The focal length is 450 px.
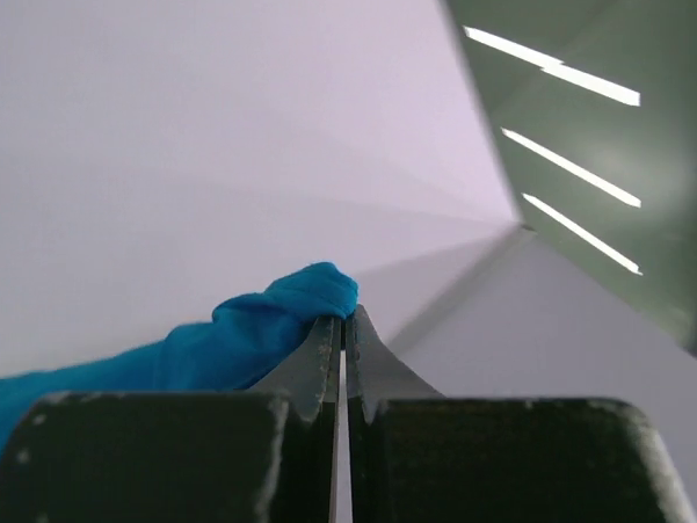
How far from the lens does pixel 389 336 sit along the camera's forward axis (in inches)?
41.07

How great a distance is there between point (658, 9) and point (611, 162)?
2.587ft

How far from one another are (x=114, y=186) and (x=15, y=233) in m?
0.112

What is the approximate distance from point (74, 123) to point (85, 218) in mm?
108

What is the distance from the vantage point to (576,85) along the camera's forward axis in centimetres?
202.9

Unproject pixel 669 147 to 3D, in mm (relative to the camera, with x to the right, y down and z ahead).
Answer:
(1624, -575, 2262)

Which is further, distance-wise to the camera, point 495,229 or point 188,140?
point 495,229

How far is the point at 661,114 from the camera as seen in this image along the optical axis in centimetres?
211.9

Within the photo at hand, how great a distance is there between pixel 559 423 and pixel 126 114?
1.832ft

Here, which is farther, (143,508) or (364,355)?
(364,355)

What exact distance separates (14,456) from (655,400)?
1.092 meters

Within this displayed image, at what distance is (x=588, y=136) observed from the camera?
2.245m

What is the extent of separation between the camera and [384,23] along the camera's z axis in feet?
2.063

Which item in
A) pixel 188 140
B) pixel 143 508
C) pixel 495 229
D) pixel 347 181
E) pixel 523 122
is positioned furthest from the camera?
pixel 523 122

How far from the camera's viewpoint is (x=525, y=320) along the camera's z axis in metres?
1.021

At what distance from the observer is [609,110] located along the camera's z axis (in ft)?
6.978

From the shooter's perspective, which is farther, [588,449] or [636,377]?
[636,377]

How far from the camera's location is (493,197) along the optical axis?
1039 mm

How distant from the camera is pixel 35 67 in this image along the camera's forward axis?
1.396 feet

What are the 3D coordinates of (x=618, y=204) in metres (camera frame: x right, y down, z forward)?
(1.553, -0.329, 2.581)

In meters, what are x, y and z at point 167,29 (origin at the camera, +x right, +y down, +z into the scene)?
(-0.195, -0.249, 0.478)

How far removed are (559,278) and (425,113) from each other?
575 millimetres

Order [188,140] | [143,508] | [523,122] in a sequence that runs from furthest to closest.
[523,122] > [188,140] > [143,508]
